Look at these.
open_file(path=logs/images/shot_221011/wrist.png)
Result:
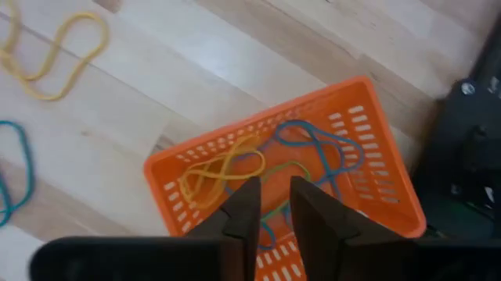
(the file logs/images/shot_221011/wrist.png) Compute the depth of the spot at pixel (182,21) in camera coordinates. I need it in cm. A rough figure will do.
21 cm

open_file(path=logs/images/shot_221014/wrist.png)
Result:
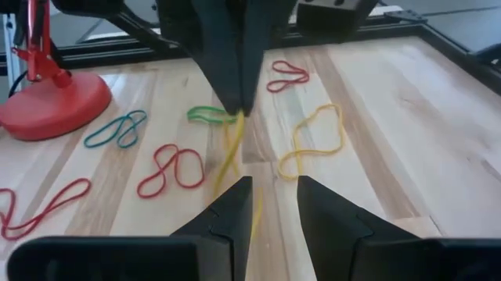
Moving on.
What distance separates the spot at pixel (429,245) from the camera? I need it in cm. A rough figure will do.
4 cm

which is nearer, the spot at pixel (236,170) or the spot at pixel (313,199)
The spot at pixel (313,199)

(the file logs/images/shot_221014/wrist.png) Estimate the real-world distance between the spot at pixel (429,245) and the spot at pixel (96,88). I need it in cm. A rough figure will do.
45 cm

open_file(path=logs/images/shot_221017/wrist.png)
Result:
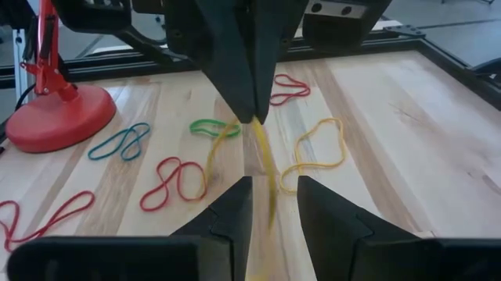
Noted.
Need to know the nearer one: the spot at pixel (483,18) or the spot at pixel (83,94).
The spot at pixel (83,94)

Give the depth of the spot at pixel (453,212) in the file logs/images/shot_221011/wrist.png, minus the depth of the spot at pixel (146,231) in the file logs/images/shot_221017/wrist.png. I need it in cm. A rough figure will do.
-5 cm

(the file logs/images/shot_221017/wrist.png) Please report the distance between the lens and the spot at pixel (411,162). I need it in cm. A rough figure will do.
29 cm

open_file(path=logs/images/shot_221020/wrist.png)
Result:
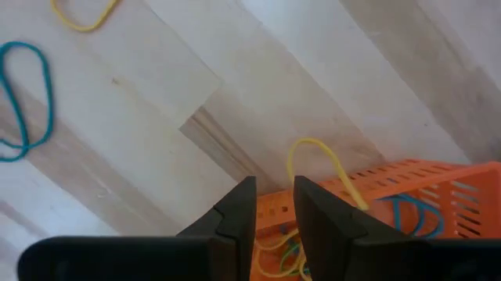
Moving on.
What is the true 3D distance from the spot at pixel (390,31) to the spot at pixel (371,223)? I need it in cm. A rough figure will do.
15 cm

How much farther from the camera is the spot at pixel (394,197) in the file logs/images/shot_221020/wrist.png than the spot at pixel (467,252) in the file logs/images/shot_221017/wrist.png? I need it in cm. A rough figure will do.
15 cm

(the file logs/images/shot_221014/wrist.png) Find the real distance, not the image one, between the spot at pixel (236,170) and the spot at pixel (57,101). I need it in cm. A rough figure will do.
29 cm

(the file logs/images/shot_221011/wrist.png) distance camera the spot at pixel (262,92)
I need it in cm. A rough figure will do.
21 cm

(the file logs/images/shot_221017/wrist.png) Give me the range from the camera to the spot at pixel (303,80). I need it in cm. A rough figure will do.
45 cm

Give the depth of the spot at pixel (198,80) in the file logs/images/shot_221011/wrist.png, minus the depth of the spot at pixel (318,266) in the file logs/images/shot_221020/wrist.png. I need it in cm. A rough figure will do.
13 cm

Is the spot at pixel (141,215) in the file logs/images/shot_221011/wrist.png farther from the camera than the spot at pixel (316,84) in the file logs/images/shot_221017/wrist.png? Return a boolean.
False

